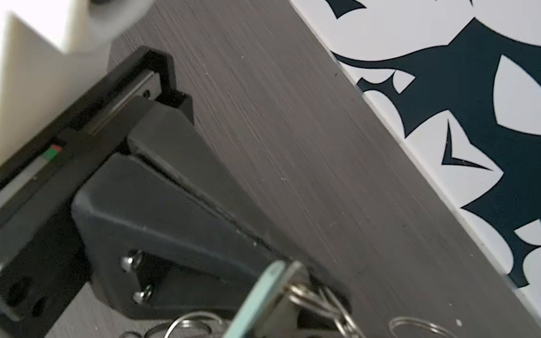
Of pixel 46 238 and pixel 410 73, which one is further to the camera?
pixel 410 73

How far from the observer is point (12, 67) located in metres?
0.076

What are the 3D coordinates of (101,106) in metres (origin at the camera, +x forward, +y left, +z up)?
(0.124, 0.059, 0.020)

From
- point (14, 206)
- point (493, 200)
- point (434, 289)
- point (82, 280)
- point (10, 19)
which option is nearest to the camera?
point (10, 19)

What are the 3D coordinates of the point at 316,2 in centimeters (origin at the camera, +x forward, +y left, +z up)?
(70.2, -7.8, 28.5)

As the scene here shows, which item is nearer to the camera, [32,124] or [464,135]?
[32,124]

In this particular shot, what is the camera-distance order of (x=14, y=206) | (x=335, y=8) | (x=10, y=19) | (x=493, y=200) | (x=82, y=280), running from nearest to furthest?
(x=10, y=19), (x=14, y=206), (x=82, y=280), (x=493, y=200), (x=335, y=8)

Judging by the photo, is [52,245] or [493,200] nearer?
[52,245]

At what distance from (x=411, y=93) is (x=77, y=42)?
0.620 metres

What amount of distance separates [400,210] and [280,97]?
0.225 meters

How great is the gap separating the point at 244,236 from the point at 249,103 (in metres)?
0.460

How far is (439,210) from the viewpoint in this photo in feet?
1.939

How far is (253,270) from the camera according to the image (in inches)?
4.30

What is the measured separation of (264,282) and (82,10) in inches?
2.94

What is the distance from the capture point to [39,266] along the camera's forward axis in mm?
95

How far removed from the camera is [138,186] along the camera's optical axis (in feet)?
0.346

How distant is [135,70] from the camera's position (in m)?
0.137

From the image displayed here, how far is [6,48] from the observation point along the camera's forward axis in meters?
0.070

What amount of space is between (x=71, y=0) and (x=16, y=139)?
0.061m

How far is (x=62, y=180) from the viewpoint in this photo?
10.0cm

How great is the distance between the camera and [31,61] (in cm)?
8.2

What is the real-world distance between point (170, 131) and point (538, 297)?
0.624 meters

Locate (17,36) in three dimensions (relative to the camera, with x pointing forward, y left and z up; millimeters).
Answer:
(71, 52, 25)
